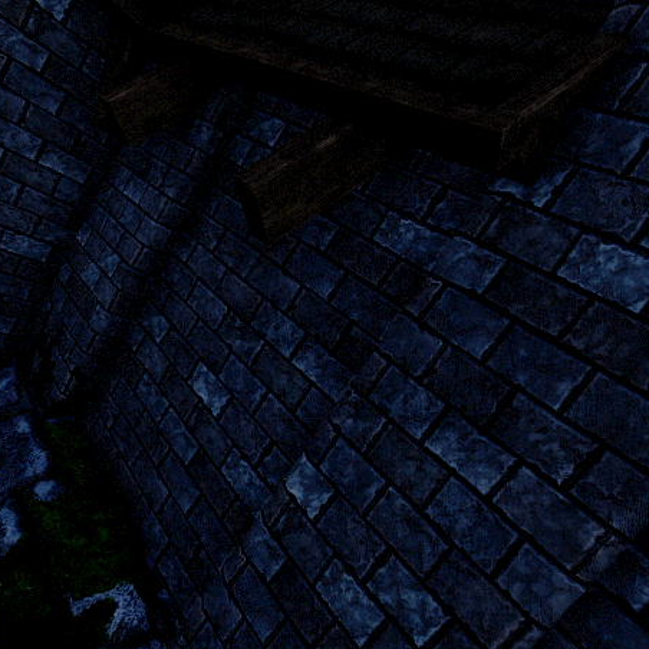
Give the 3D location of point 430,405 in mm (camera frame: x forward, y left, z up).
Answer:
(1763, -389, -310)

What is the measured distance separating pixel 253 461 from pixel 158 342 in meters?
1.19

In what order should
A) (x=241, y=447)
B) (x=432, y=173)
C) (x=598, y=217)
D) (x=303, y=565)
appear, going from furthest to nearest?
(x=241, y=447) > (x=432, y=173) > (x=303, y=565) > (x=598, y=217)

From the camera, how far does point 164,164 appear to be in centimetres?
315

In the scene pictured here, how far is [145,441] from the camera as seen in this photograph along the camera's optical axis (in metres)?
2.92

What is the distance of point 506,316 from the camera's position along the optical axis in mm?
1699

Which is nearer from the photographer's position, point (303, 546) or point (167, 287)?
point (303, 546)

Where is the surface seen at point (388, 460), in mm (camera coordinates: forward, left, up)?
(1797, -241, -532)

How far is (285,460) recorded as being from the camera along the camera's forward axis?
230cm

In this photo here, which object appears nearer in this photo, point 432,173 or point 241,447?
point 432,173

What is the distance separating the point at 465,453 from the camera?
5.43 feet

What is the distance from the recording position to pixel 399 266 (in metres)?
2.22

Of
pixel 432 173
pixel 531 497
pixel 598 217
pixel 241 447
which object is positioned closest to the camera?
pixel 531 497

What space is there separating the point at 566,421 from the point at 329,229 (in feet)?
4.83

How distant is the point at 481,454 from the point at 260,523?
1.04m

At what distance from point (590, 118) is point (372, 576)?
1813mm

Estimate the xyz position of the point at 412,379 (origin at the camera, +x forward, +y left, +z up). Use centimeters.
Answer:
(182, -34, -22)

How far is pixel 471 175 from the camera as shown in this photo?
2.13 m

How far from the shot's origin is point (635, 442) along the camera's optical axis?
1420 millimetres

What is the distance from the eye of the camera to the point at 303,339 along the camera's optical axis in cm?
242

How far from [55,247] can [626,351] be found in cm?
401

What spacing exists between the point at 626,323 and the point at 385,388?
0.81 metres

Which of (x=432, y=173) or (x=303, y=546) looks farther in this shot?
(x=432, y=173)
